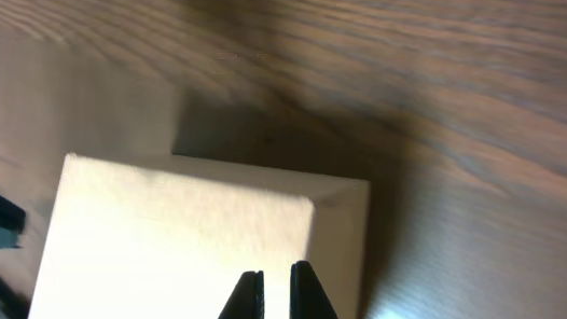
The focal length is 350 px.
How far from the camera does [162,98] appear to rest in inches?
13.06

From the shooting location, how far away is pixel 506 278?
21.0cm

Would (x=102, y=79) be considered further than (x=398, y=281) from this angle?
Yes

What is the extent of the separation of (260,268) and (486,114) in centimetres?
15.8

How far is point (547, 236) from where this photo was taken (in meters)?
0.20

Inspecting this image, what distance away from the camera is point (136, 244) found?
0.20 meters

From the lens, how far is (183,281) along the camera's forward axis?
0.601 ft

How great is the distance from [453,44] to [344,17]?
7.3 cm

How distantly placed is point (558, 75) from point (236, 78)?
21.0cm

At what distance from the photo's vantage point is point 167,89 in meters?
0.33

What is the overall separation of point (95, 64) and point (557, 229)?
1.397 ft

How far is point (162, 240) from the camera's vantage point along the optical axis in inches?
7.55

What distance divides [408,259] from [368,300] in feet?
0.14

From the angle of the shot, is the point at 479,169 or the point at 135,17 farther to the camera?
the point at 135,17

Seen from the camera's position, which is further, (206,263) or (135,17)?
(135,17)

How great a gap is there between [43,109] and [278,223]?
419 millimetres

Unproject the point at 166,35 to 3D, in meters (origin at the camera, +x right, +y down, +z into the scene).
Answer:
(-0.110, -0.117, 0.325)

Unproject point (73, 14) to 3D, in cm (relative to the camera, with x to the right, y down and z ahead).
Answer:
(-24.1, -16.7, 39.0)

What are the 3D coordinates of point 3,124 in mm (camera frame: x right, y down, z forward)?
(-409, -51, 486)

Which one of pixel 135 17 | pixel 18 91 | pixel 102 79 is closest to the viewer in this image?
pixel 135 17

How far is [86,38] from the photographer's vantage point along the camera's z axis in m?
0.38

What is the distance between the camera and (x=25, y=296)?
0.49 metres

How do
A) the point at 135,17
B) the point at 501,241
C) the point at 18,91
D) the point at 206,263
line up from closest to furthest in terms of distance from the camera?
the point at 206,263 → the point at 501,241 → the point at 135,17 → the point at 18,91
